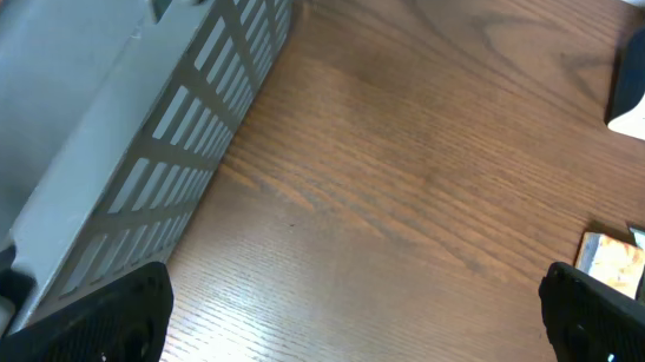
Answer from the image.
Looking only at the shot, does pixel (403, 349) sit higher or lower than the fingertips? lower
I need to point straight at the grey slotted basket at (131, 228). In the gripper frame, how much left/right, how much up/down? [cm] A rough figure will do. 11 to the left; 5 down
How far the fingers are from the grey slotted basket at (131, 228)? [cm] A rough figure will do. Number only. 15
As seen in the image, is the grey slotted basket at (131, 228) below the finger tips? no
